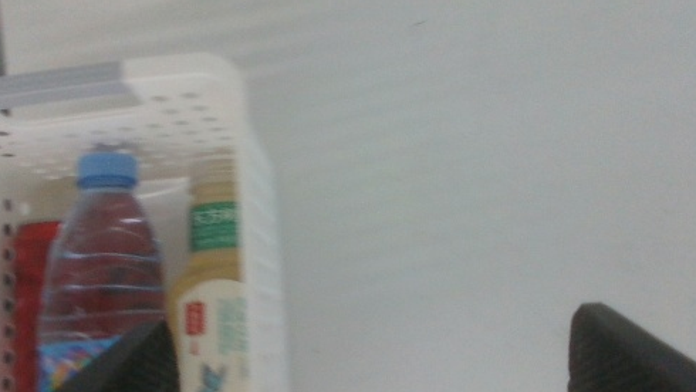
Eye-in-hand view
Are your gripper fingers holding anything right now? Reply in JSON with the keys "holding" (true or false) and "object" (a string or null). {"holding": false, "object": null}
How far off is the surface at (377, 334) from whoever took this picture? Somewhere near 16.7 inches.
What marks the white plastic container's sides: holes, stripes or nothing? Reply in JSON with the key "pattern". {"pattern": "holes"}
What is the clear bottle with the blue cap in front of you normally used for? Holding a drink
